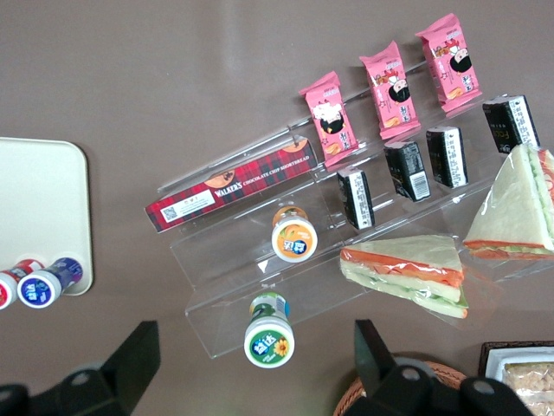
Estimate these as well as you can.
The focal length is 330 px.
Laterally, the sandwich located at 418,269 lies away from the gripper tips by 6 inches to the right.
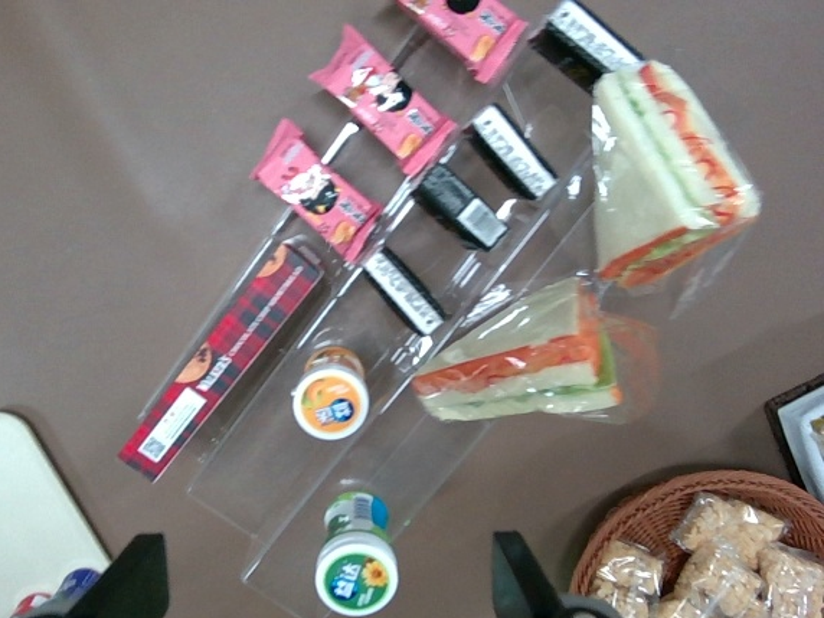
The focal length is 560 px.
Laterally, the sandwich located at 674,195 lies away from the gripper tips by 7 inches to the right.
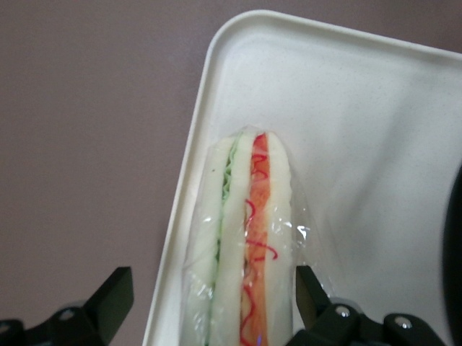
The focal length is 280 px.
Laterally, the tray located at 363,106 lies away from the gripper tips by 4 inches to the right.
